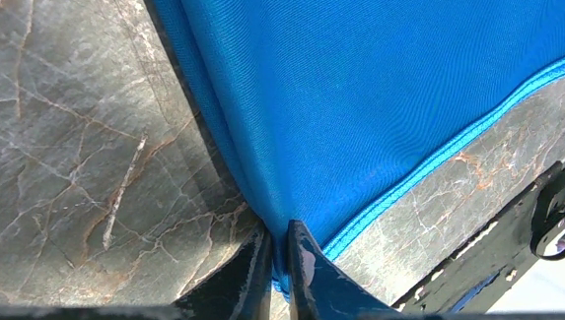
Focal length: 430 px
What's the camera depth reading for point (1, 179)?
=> Around 94 mm.
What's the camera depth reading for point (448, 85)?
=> Around 174 mm.
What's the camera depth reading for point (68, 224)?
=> Around 107 mm.
